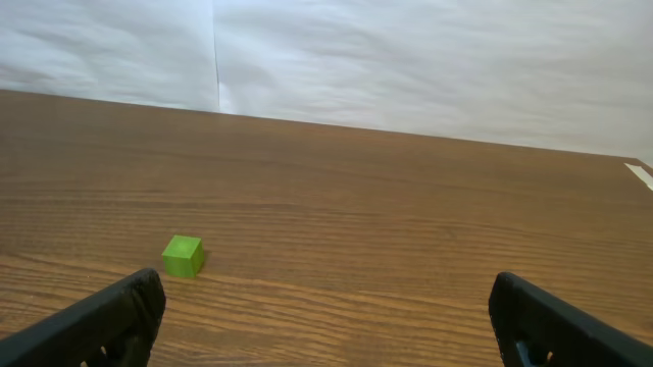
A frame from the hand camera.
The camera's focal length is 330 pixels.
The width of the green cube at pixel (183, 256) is 36 millimetres.
